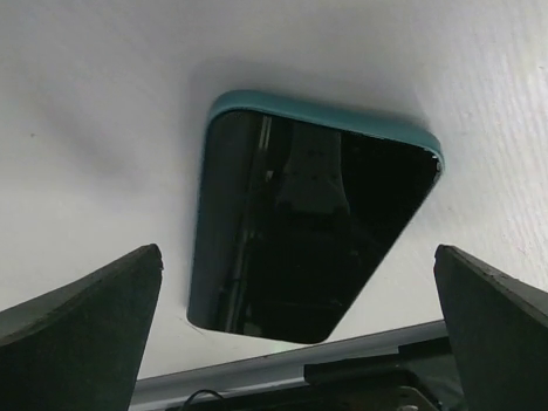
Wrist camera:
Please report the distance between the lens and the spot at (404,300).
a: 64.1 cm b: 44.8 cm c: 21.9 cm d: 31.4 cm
c
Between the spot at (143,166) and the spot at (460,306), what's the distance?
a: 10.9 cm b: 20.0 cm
a
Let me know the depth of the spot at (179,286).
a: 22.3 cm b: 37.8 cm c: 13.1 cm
a
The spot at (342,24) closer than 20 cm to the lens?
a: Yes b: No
a
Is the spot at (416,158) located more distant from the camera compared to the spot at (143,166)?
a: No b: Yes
a
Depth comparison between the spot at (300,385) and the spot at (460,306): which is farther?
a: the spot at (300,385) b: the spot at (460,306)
a
